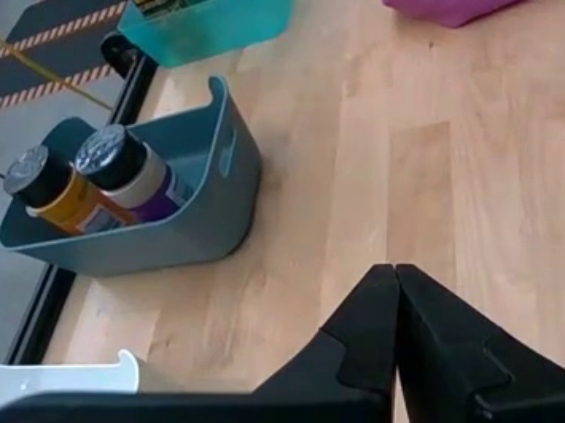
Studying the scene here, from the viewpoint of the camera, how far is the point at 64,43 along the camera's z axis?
3083 mm

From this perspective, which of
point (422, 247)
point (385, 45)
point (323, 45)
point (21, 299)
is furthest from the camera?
point (21, 299)

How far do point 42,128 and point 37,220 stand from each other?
7.944ft

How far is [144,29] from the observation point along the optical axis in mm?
577

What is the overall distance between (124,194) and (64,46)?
303.6 cm

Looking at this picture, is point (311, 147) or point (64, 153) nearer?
point (311, 147)

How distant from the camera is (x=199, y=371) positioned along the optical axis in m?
0.376

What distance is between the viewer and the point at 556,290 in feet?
0.934

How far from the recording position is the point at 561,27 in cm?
38.3

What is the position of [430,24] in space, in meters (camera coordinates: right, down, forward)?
(0.135, -0.171, 0.456)

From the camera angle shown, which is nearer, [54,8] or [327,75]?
[327,75]

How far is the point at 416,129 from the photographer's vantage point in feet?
1.307

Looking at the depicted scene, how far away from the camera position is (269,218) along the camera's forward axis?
422mm

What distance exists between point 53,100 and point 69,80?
143mm

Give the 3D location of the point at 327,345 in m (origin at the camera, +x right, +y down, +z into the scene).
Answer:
(0.006, 0.018, 0.070)

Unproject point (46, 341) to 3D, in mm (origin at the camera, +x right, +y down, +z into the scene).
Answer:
(-197, 110, 462)

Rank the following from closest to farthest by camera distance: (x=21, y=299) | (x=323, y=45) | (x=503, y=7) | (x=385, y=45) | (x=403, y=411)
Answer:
(x=403, y=411)
(x=503, y=7)
(x=385, y=45)
(x=323, y=45)
(x=21, y=299)

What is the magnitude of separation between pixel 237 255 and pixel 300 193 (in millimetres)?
70

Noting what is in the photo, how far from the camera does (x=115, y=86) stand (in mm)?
2525

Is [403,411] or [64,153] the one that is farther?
[64,153]

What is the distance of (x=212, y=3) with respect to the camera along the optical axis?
1.760 feet

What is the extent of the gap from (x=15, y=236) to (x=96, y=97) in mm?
2257

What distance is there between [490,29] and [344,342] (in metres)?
0.424
